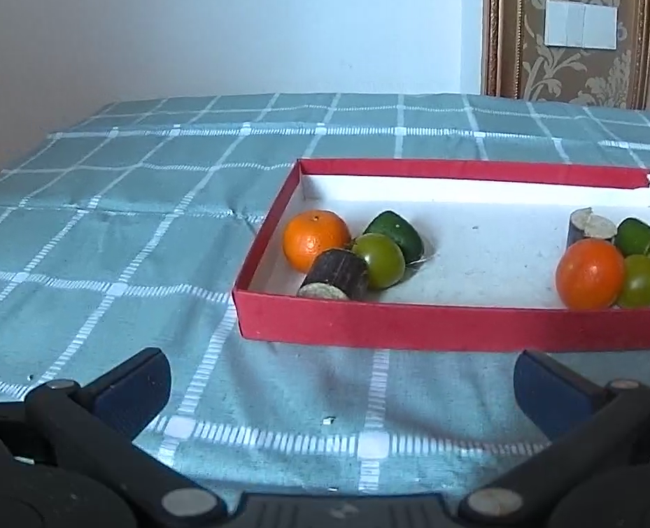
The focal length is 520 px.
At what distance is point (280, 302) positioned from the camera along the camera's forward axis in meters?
0.27

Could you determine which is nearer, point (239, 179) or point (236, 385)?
point (236, 385)

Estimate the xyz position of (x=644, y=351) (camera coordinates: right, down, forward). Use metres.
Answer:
(0.179, 0.053, 0.252)

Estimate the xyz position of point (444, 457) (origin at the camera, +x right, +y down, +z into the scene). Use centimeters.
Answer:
(5.1, 8.5, 21.2)

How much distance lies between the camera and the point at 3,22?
2.601 feet

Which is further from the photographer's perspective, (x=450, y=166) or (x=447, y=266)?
(x=450, y=166)

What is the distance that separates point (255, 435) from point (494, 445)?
108 millimetres

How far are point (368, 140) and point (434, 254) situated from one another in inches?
9.68

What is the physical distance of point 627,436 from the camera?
75 millimetres

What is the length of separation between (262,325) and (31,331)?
0.506ft

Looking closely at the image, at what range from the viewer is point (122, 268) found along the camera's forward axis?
35.4 cm

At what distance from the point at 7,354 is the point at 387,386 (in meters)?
0.23

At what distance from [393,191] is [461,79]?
2.161 ft

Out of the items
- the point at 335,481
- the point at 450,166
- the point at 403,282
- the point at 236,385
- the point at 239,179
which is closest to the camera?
the point at 335,481

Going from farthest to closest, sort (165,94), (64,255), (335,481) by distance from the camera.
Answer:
(165,94)
(64,255)
(335,481)

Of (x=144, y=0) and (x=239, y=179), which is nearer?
(x=239, y=179)

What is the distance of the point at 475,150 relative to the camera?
0.52 m

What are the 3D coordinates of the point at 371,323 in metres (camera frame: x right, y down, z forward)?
(0.024, 0.030, 0.264)

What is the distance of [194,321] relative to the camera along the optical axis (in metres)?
0.30

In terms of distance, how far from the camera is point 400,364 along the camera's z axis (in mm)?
267

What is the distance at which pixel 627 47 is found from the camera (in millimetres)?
876

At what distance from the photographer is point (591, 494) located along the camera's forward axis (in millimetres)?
59

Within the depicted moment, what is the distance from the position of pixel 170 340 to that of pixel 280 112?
0.45 meters
